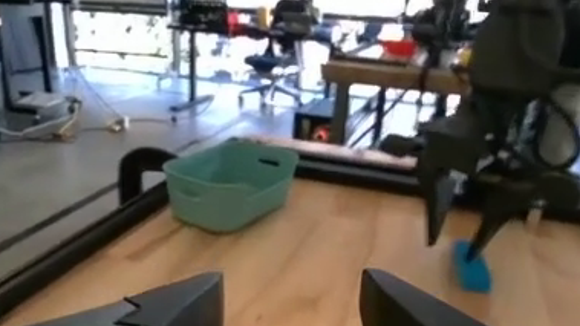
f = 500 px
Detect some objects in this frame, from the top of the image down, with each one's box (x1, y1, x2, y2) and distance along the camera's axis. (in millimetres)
1. wooden workbench: [321, 55, 468, 145], 1824 mm
2. black computer tower: [292, 99, 334, 142], 2672 mm
3. green plastic basket: [164, 141, 298, 233], 510 mm

